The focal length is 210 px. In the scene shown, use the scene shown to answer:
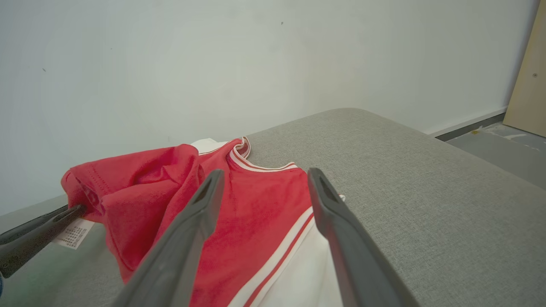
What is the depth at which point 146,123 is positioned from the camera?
1.814 feet

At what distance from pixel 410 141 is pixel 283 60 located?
0.391 metres

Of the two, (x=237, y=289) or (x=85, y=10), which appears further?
(x=85, y=10)

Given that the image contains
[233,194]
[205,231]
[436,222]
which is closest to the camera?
[205,231]

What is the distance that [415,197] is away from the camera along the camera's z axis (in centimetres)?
22.0

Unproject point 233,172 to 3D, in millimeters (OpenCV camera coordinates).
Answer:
(-61, 5, 305)

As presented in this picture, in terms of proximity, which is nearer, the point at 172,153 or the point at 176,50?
the point at 172,153

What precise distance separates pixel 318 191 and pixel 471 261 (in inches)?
6.47

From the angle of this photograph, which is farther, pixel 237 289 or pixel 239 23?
pixel 239 23

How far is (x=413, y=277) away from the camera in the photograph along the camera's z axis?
158mm

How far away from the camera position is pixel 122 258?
184 mm

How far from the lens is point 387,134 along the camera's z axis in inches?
13.58

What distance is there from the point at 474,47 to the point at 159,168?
97.6 centimetres

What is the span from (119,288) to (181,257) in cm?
19.7

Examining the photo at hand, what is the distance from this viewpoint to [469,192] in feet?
0.698

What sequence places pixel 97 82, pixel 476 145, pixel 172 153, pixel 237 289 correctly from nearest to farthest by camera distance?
pixel 237 289 → pixel 172 153 → pixel 97 82 → pixel 476 145

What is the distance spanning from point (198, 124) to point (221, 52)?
0.197m

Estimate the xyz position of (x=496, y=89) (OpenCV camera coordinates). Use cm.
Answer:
(84.3, -30.5, 75.2)

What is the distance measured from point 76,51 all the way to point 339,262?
679mm

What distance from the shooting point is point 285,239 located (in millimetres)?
199

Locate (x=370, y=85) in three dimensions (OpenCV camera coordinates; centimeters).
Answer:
(29.2, -26.0, 63.8)

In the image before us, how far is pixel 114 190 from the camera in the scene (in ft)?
0.688

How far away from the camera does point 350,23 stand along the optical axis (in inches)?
21.47
